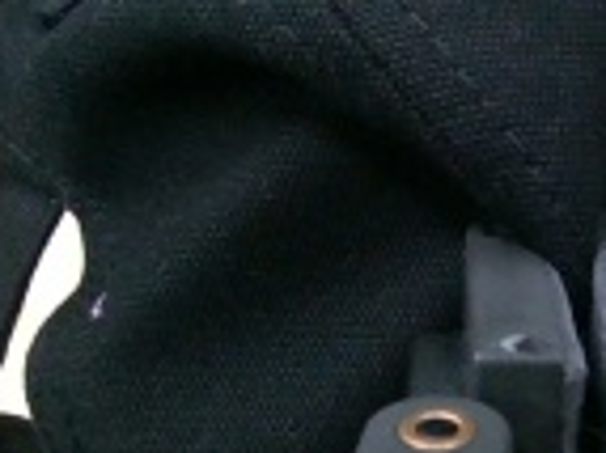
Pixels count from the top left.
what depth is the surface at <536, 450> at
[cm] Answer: About 7.5 centimeters
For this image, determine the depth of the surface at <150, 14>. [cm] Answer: About 9.8 centimeters
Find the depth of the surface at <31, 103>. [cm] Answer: About 11.6 centimeters
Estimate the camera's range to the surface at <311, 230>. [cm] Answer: About 9.8 centimeters
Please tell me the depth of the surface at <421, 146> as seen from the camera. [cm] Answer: About 9.2 centimeters
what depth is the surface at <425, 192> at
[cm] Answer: About 9.8 centimeters
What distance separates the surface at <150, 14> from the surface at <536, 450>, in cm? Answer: About 5.8 centimeters
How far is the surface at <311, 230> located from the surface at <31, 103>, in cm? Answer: About 4.0 centimeters
